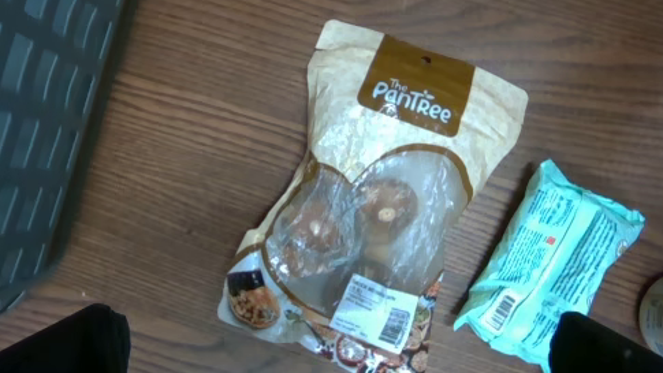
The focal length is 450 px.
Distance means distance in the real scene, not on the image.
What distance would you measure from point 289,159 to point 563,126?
0.653 ft

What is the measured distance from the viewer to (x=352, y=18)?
1.055 ft

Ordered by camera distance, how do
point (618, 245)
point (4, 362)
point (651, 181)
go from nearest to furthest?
point (4, 362), point (618, 245), point (651, 181)

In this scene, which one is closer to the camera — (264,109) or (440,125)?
(440,125)

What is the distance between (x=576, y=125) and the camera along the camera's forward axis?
1.035ft

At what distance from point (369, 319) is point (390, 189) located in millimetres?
83

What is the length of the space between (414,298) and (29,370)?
0.786ft

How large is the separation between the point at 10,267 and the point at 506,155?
0.317 m

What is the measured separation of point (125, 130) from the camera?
1.058ft

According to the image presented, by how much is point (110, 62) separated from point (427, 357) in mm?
296

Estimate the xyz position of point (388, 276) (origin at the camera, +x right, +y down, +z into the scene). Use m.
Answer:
(0.036, 0.057, 0.282)

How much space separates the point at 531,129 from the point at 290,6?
19.6cm

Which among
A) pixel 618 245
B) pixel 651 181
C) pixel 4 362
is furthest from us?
pixel 651 181

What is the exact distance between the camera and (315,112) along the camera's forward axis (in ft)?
0.972

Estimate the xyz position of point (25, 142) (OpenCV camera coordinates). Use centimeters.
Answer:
(-15.4, -2.2, 22.3)

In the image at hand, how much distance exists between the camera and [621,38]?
1.039ft

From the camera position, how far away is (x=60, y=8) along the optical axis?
22.1 cm

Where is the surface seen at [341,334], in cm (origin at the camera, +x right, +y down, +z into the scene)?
(0.6, 9.4, 28.5)

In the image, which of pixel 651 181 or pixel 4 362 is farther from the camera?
pixel 651 181

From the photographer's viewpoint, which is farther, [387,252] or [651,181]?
[651,181]

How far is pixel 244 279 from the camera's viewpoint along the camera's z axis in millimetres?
289

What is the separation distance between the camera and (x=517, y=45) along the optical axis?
318mm

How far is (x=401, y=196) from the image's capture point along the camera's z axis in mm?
285
